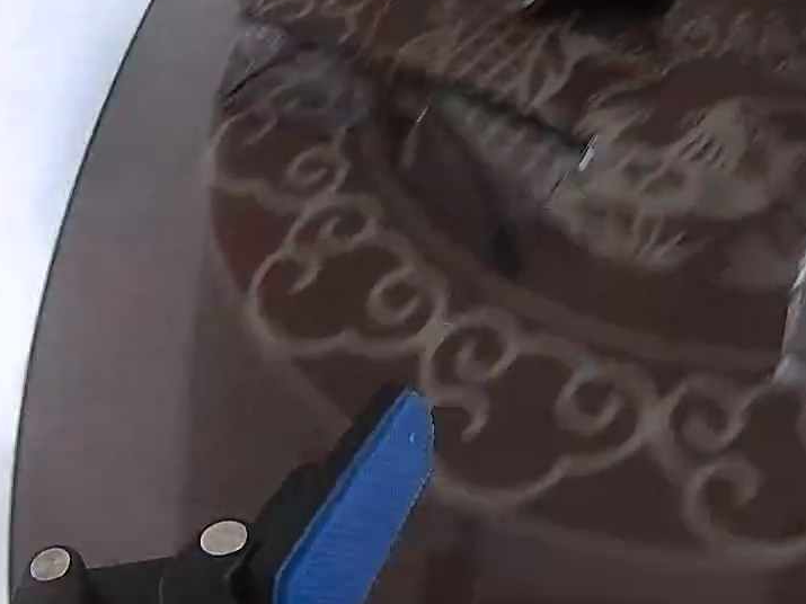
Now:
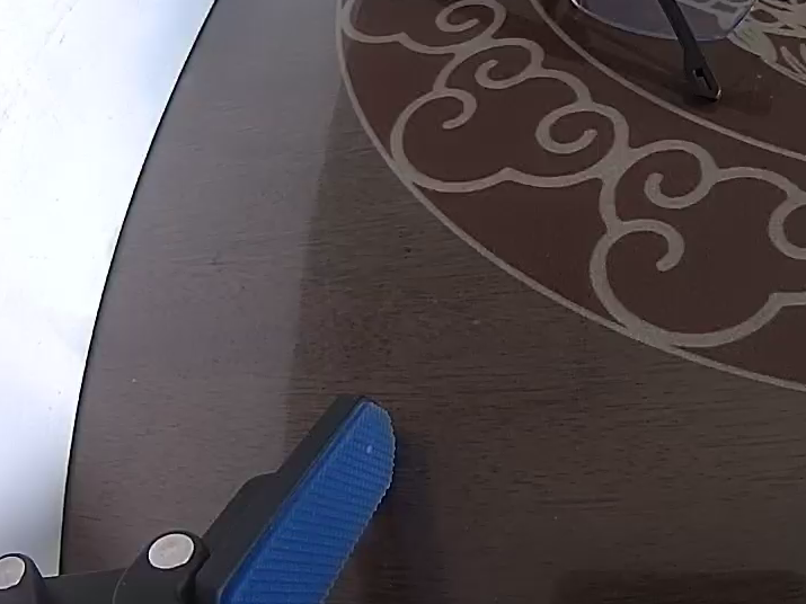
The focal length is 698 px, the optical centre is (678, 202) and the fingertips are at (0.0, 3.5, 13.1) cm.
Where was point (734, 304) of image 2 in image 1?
[526, 467]
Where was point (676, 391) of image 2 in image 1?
[477, 537]
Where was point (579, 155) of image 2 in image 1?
[403, 325]
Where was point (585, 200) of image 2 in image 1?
[407, 368]
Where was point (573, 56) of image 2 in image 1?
[404, 219]
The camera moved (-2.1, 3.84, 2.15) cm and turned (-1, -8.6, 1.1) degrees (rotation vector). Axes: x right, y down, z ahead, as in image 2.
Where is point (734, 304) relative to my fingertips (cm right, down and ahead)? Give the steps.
Match in image 1: (526, 467)
Lens distortion: too large to triangulate
Depth ≈ 12.8 cm
Right of the camera = (x - centre x) × depth / focal length = (734 - 678) × 12.8 / 698 = 1.0 cm
Down from the camera = (y - centre y) × depth / focal length = (304 - 202) × 12.8 / 698 = 1.9 cm
Offset = (right, down, depth) - fingertips = (1.0, 1.9, 12.8) - (0.0, 3.5, 13.1) = (1.0, -1.6, -0.3) cm
If I closed now, would that point be between the fingertips? maybe
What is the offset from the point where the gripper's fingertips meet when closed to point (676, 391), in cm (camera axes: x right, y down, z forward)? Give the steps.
Match in image 1: (477, 537)
Lens distortion: too large to triangulate
Depth ≈ 11.8 cm
Right of the camera = (x - centre x) × depth / focal length = (676 - 678) × 11.8 / 698 = 0.0 cm
Down from the camera = (y - centre y) × depth / focal length = (391 - 202) × 11.8 / 698 = 3.2 cm
Offset = (right, down, depth) - fingertips = (0.0, 3.2, 11.8) - (0.0, 3.5, 13.1) = (0.0, -0.3, -1.3) cm
If I closed now, would that point be between the fingertips? yes
